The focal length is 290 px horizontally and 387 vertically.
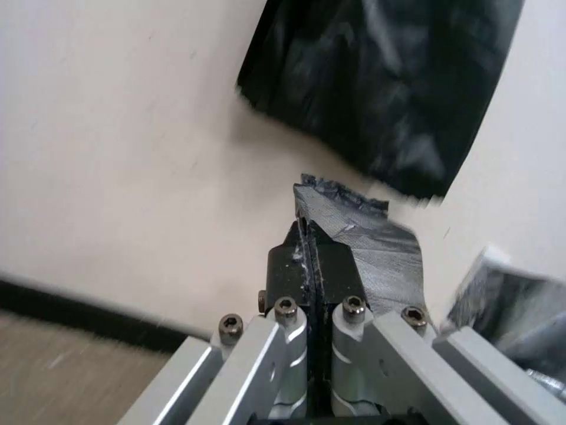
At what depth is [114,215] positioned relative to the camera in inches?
15.35

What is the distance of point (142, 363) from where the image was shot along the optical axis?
0.48 meters

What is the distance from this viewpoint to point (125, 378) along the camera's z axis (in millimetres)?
456

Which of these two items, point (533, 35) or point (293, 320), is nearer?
point (293, 320)

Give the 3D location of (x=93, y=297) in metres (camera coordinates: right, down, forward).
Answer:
(-0.297, 0.097, 0.447)

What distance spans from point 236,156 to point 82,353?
0.35m

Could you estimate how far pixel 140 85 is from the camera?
1.067 ft

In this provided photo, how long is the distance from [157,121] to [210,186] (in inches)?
3.47

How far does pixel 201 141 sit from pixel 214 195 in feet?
0.19

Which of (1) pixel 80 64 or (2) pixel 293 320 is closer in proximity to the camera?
(2) pixel 293 320

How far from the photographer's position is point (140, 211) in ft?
1.28

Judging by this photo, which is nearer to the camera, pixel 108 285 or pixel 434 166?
pixel 434 166

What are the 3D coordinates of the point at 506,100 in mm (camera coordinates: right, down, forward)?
(289, -111, 365)

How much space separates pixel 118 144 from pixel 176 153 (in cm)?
7.0

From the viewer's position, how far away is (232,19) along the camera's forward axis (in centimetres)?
30.6

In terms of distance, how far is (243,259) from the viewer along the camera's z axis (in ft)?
1.44

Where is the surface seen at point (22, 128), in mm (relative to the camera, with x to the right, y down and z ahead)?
(-305, -77, 332)

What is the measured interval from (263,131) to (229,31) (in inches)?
3.76

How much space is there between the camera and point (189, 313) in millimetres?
476

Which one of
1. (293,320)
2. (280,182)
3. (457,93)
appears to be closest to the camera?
(293,320)

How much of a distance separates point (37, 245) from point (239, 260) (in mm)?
283

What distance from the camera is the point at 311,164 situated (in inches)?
15.37

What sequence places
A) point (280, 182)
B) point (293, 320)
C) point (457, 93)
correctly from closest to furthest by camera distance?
1. point (293, 320)
2. point (457, 93)
3. point (280, 182)
